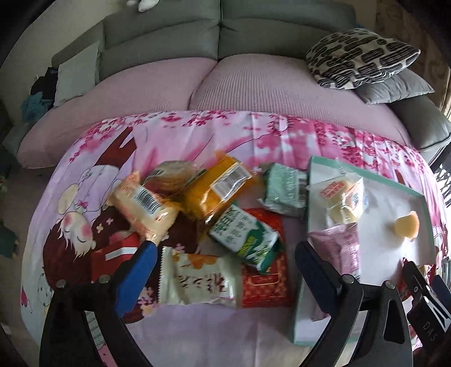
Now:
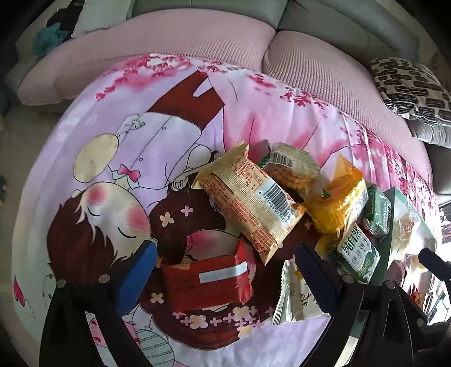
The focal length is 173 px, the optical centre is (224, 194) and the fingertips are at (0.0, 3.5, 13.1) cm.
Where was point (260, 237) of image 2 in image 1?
[138, 228]
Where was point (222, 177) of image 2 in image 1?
[115, 194]
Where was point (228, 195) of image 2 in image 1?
[119, 204]
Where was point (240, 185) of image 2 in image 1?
[123, 196]
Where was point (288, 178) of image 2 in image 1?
[160, 184]
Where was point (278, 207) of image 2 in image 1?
[146, 204]
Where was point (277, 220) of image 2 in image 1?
[145, 213]
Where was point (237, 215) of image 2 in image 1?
[125, 216]
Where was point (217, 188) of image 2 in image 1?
[115, 202]
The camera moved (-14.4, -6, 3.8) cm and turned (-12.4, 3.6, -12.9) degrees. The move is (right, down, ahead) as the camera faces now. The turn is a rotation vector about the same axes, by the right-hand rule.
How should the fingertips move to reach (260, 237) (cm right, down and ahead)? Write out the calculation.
In image 1: (138, 228)
Lens distortion: too large to triangulate
Depth ≈ 13.8 cm
Right of the camera ≈ 2.9 cm
Down from the camera ≈ 3.6 cm
Offset = (right, down, depth) - fingertips = (2.9, 3.6, 13.8) - (0.0, 3.5, 13.1) = (2.9, 0.1, 0.7) cm
Between the fingers? maybe
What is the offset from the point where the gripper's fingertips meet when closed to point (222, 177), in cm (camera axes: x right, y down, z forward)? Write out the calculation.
In image 1: (115, 194)
Lens distortion: too large to triangulate
Depth ≈ 13.9 cm
Right of the camera = (x - centre x) × depth / focal length = (222 - 224) × 13.9 / 173 = -0.2 cm
Down from the camera = (y - centre y) × depth / focal length = (177 - 194) × 13.9 / 173 = -1.4 cm
Offset = (right, down, depth) - fingertips = (-0.2, -1.4, 13.9) - (0.0, 3.5, 13.1) = (-0.2, -4.9, 0.8) cm
Between the fingers? no
